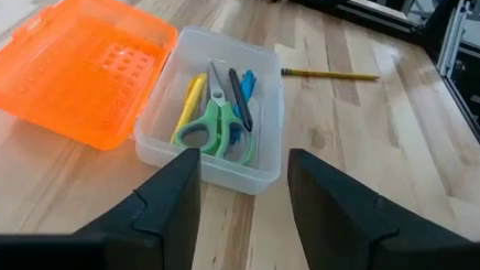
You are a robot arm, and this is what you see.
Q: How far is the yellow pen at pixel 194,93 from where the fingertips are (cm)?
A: 28.5 cm.
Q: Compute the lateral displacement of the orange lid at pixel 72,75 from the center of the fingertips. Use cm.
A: Left by 16.2 cm.
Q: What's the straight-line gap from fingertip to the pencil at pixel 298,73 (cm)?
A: 42.2 cm.
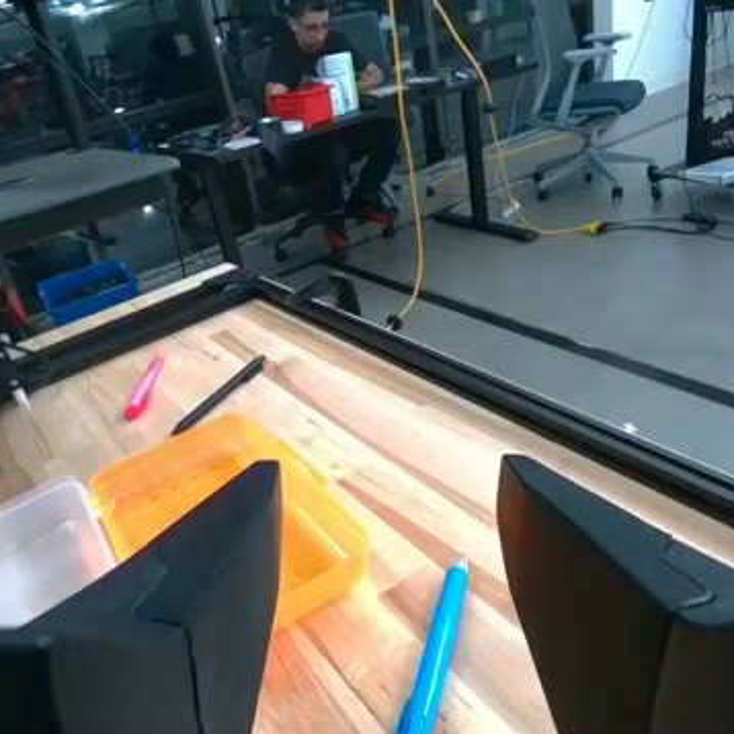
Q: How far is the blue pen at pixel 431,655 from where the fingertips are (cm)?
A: 26.1 cm.
